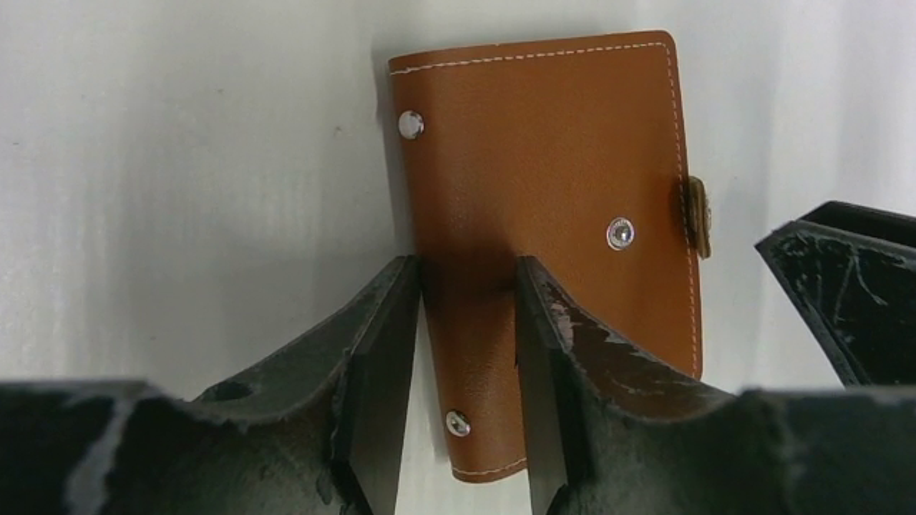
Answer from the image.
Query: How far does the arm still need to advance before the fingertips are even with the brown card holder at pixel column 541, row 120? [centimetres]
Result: Roughly 2.9 centimetres ahead of the tips.
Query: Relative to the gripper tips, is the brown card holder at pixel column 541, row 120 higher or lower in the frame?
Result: In the frame, the brown card holder at pixel column 541, row 120 appears higher than the gripper tips.
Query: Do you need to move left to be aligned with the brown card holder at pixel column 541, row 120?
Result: No
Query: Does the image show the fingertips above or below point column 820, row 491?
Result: In the image, the fingertips are above point column 820, row 491.
